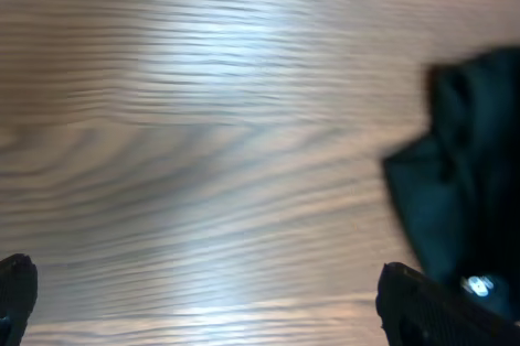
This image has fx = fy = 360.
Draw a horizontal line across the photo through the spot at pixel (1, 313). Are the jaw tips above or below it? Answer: The jaw tips appear above the spot at pixel (1, 313) in the photo.
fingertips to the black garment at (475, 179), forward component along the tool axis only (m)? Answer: Roughly 0.120 m ahead of the tips.
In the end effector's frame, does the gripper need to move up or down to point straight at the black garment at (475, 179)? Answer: Move down.
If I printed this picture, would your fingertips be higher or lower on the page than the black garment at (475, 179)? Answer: In the picture, the fingertips appear lower than the black garment at (475, 179).
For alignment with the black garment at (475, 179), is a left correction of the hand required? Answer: no
